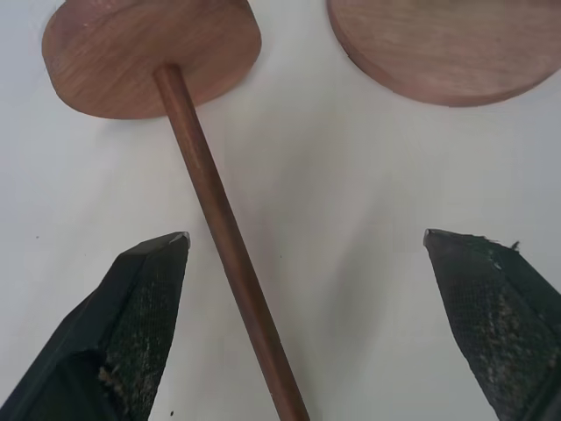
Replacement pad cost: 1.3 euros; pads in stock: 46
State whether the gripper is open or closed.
The gripper is open.

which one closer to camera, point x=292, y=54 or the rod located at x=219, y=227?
The rod located at x=219, y=227

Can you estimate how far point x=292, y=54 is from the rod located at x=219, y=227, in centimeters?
12 cm

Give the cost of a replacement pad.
A replacement pad costs 1.3 euros.

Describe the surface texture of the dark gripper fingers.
Rough and speckled

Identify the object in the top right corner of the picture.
It is a flat, brown wooden piece with a rounded edge.

